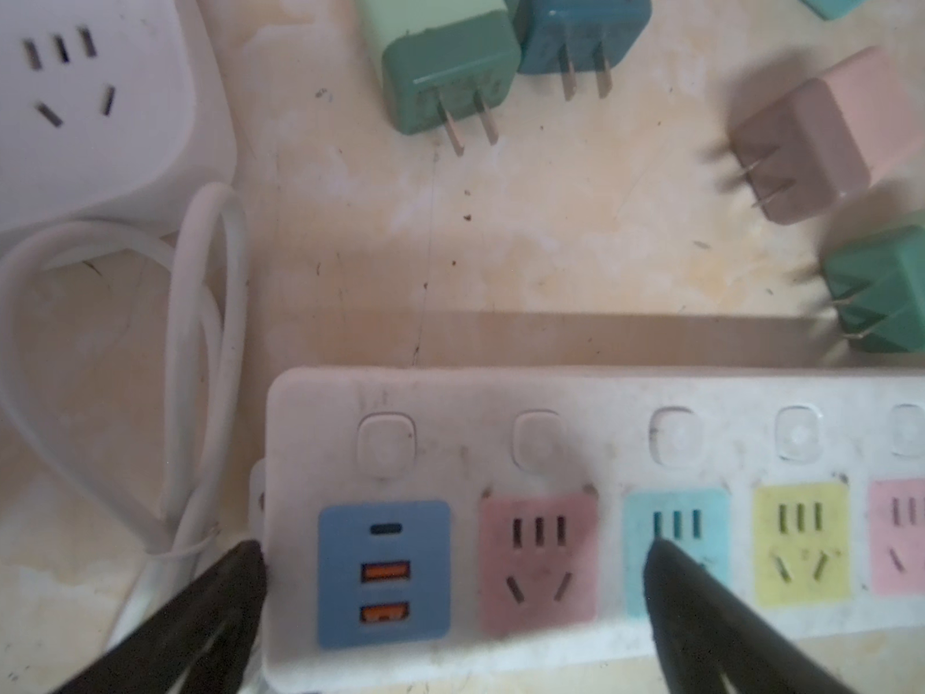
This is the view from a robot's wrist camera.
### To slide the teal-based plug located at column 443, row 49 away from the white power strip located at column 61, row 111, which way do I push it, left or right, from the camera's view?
right

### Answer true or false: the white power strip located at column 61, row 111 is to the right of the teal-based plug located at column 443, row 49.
false

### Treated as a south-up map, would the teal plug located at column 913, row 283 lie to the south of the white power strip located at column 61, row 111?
no

